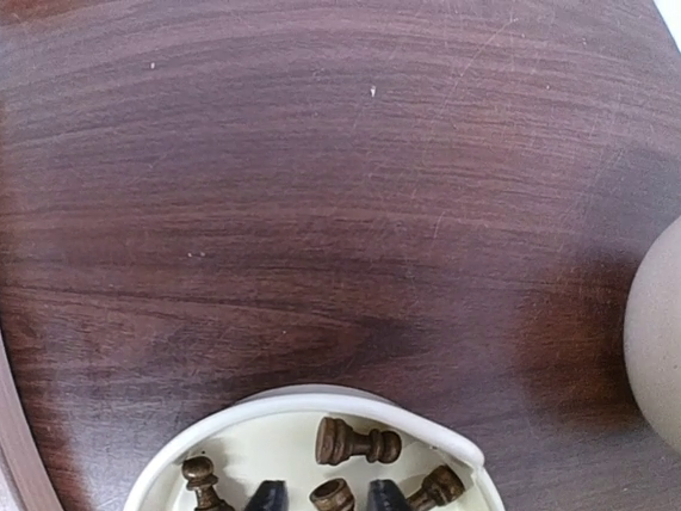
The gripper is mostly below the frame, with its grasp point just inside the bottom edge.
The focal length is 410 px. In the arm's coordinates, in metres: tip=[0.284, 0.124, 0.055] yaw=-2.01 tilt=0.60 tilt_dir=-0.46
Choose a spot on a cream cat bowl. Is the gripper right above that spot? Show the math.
Cream cat bowl: pixel (258, 441)
Going straight down, the gripper lands at: (326, 470)
Error right in the picture ≈ -0.022 m
Error up in the picture ≈ 0.009 m
Picture right, in the arm's axes = (cos(yaw), sin(yaw)) = (cos(-2.01), sin(-2.01)) = (-0.425, -0.905)
Picture up, in the arm's axes = (-sin(yaw), cos(yaw)) = (0.905, -0.425)
Move = error right × picture right + error up × picture up = -0.022 × (-0.425, -0.905) + 0.009 × (0.905, -0.425) = (0.017, 0.016) m
New position = tip + move = (0.284, 0.124) + (0.017, 0.016) = (0.301, 0.140) m
Distance to move = √(0.017² + 0.016²) = 0.023 m
Lined up (within 0.02 m)? 0.023 ≥ 0.02, so no
